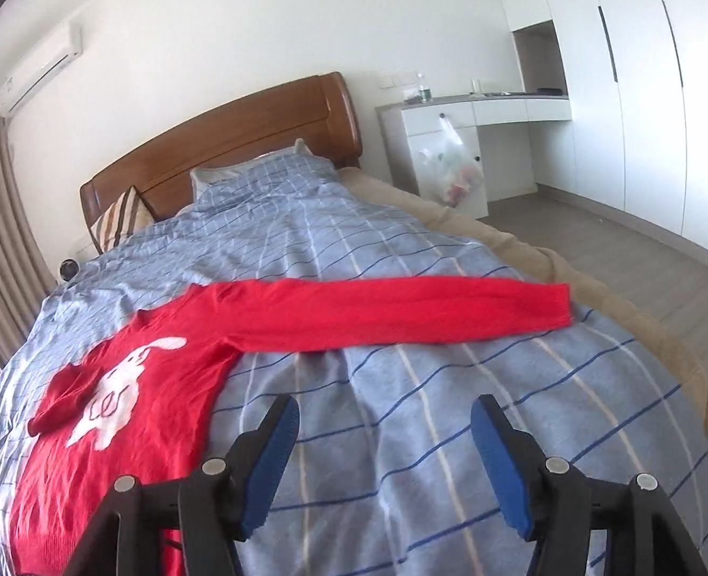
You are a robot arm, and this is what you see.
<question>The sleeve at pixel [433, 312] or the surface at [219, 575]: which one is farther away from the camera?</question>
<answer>the sleeve at pixel [433, 312]</answer>
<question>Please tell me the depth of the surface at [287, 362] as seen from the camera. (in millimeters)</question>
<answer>290 mm</answer>
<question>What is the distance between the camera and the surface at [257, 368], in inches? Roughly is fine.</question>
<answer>12 in</answer>
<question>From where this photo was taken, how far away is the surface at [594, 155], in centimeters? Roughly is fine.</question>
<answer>149 cm</answer>
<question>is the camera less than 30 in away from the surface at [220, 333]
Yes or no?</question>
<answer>yes</answer>
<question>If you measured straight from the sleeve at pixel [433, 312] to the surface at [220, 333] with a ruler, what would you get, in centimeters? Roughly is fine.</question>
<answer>25 cm</answer>
